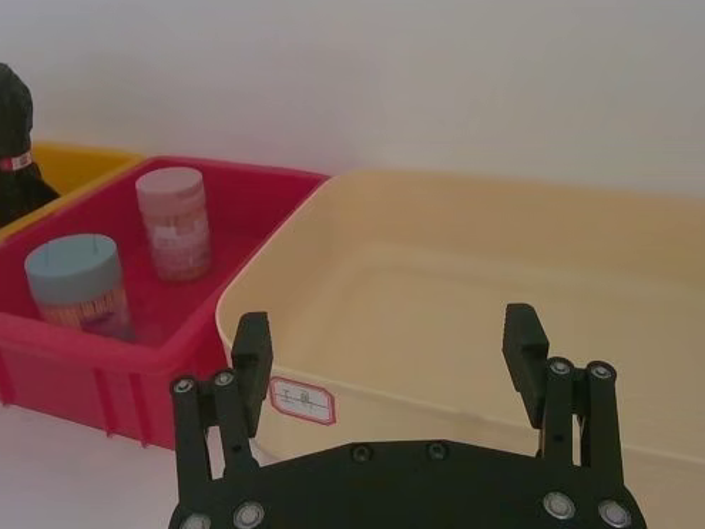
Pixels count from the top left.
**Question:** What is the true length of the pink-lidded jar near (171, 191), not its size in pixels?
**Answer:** Approximately 8.7 cm

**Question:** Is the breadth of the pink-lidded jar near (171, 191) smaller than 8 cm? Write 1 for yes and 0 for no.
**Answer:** 1

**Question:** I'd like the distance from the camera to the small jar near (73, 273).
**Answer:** Approximately 30.8 cm

